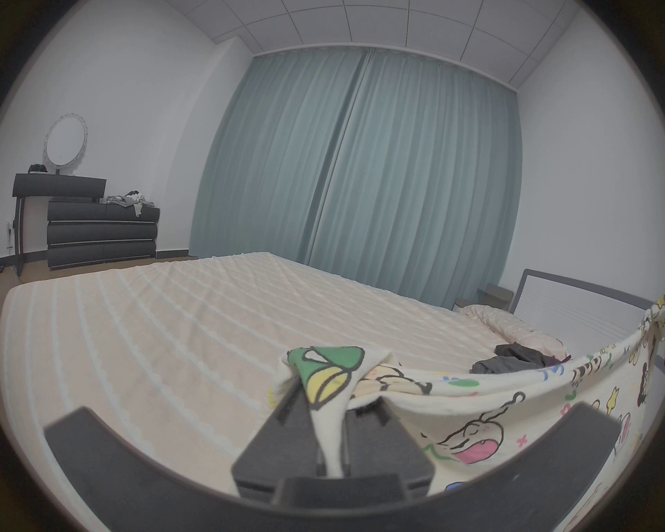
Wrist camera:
Comparing the spot at pixel (383, 224) and the spot at pixel (193, 326), the smaller distance from the camera belongs to the spot at pixel (193, 326).
The depth of the spot at pixel (463, 156) is 1.18 m.
From the look of it, the spot at pixel (284, 248) is 1.58 m from the camera.
The spot at pixel (284, 248) and the spot at pixel (449, 344) are 1.40 m apart.
The depth of the spot at pixel (313, 238) is 1.53 m.
In the depth comparison of the spot at pixel (412, 295) and the spot at pixel (449, 344), the closer one is the spot at pixel (449, 344).
The straight-line distance between the spot at pixel (383, 224) and the spot at pixel (193, 326) is 1.38 m.
